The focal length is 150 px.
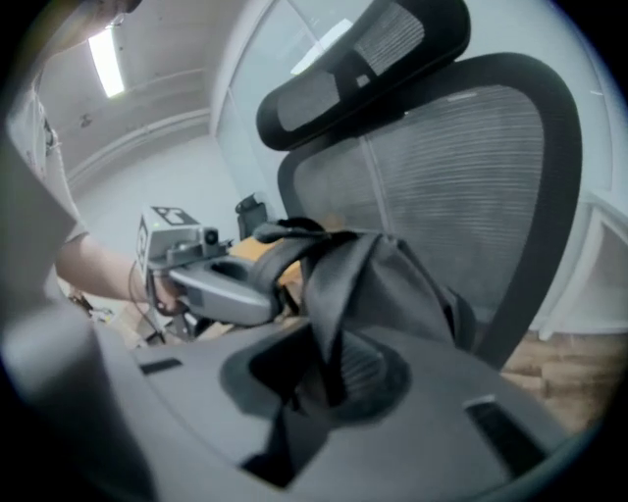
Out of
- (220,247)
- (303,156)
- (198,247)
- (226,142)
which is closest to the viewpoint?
(198,247)

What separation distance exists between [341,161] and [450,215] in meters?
0.198

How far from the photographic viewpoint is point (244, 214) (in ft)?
5.680

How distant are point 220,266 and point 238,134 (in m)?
1.798

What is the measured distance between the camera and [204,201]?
73.62 inches

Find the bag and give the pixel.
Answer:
(393, 283)

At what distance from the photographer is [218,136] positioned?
1.637m

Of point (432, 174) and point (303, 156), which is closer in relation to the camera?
point (432, 174)

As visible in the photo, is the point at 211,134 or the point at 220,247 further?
the point at 211,134

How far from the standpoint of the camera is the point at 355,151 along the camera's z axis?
22.0cm

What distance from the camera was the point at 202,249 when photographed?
0.143 meters

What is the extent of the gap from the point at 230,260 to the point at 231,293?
73 mm

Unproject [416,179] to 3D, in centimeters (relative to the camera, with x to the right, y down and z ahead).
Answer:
(13.9, -9.4, 17.3)

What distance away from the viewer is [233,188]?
2090mm

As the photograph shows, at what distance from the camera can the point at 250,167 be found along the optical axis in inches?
55.19

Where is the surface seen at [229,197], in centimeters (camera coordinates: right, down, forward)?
(-138.2, -79.2, 207.6)

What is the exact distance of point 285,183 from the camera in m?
0.359

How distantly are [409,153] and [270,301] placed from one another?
243mm
